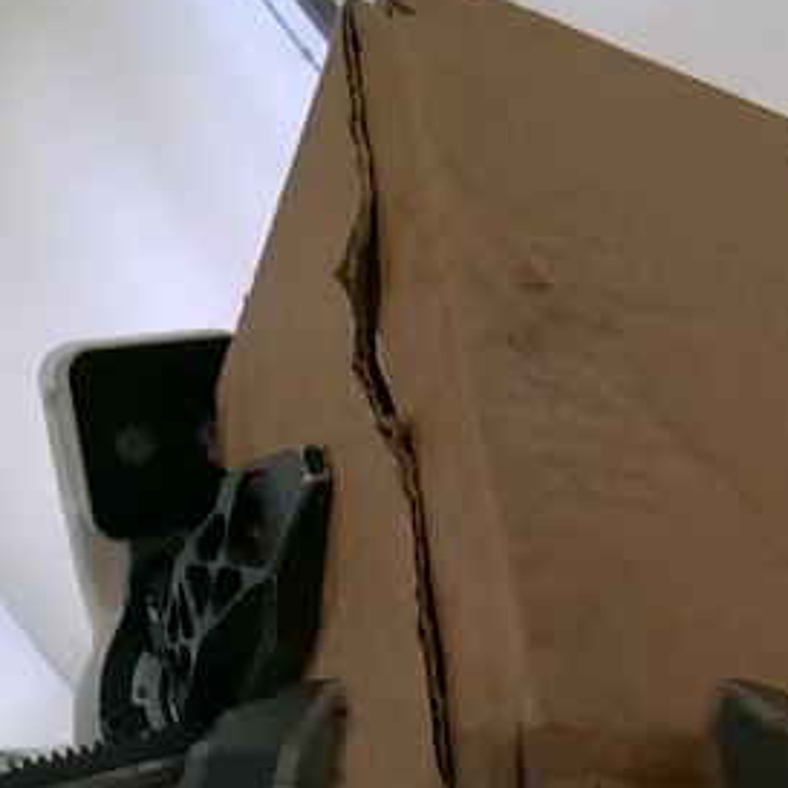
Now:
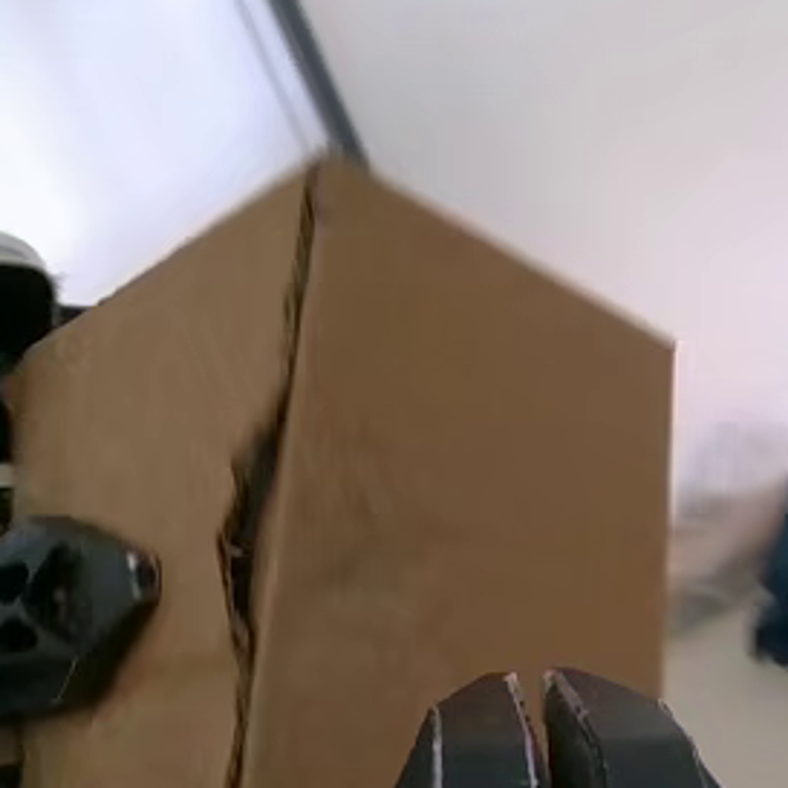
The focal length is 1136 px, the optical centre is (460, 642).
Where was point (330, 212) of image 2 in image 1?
moved
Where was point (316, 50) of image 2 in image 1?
hidden
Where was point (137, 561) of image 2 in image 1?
moved
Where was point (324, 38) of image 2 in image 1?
hidden
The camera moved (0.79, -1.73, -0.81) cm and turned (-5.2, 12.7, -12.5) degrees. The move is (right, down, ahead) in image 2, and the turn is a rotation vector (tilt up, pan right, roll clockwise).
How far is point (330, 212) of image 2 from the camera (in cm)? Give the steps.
In image 1: it moved, so can't triangulate
Depth by eye ≈ 12.1 cm
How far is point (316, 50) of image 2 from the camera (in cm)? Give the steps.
In image 1: hidden, so can't triangulate
Depth by eye ≈ 89.5 cm
